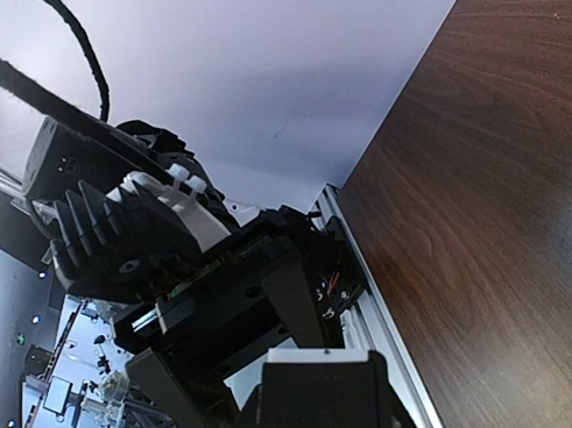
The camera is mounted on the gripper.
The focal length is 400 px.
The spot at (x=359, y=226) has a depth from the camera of 60.7 cm.
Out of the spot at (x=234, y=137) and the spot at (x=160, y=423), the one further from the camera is the spot at (x=160, y=423).
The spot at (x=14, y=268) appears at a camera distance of 393.3 cm.
